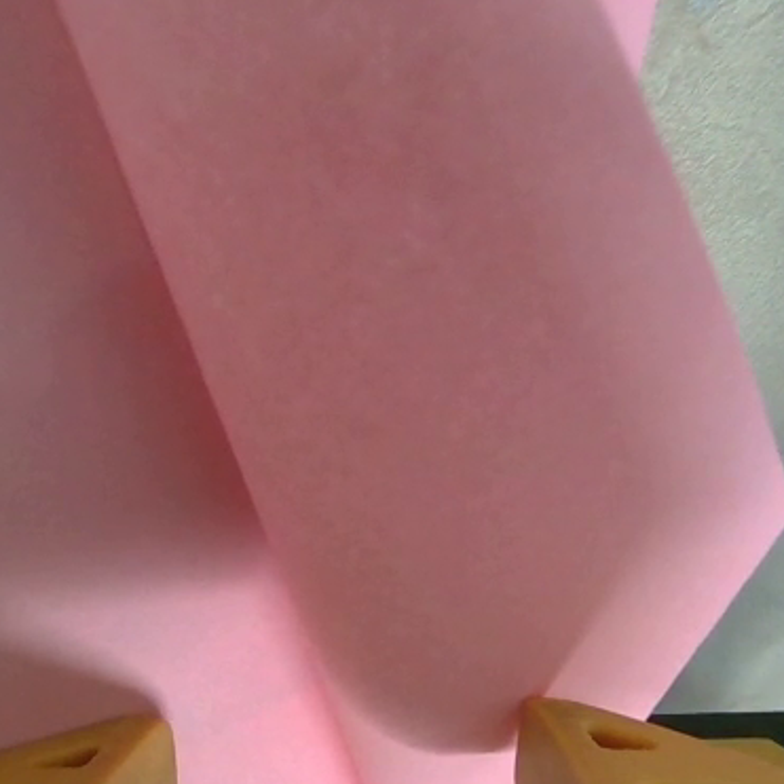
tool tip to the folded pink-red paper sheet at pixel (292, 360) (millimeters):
45
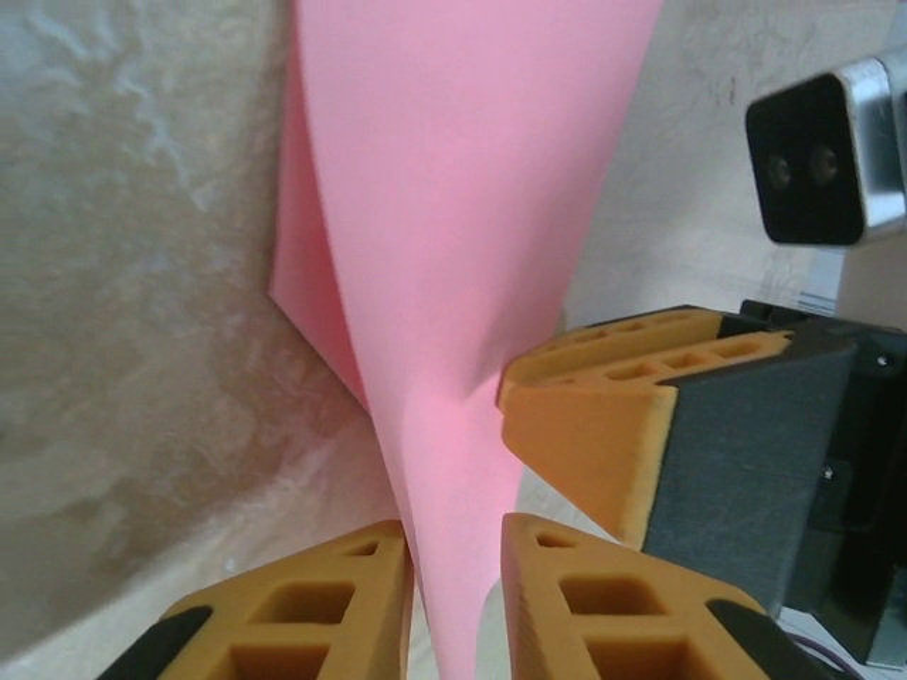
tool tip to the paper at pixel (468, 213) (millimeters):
65
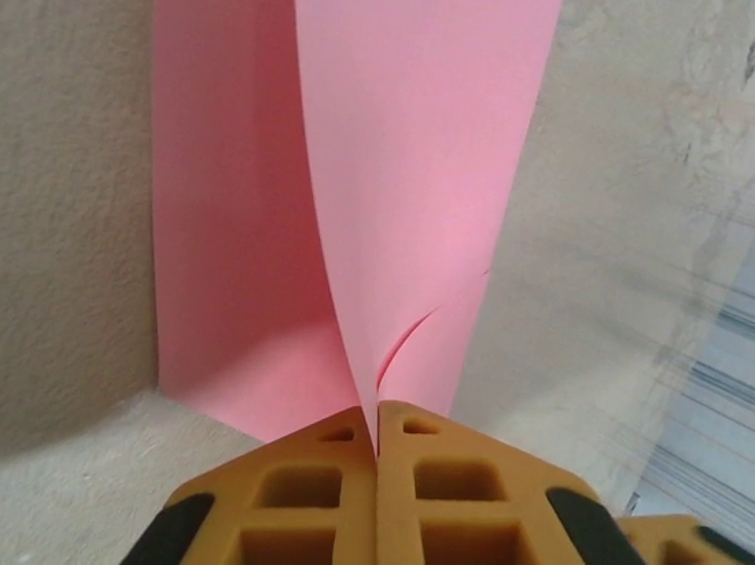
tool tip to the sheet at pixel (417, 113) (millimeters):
63
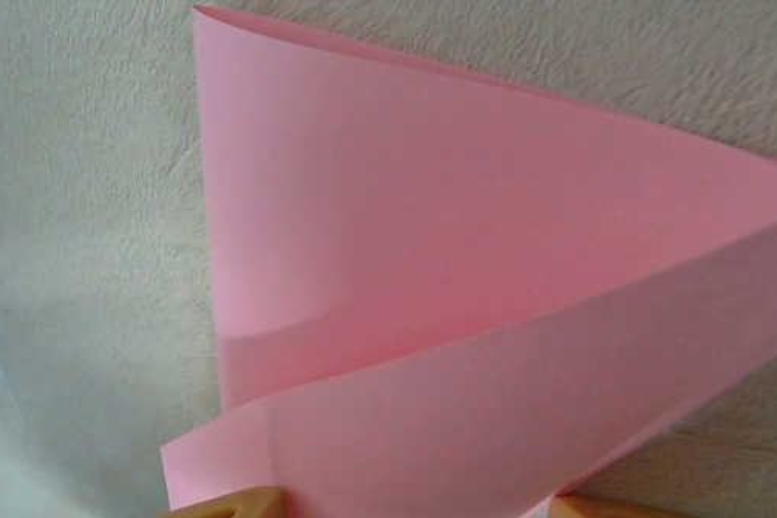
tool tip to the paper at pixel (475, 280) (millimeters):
41
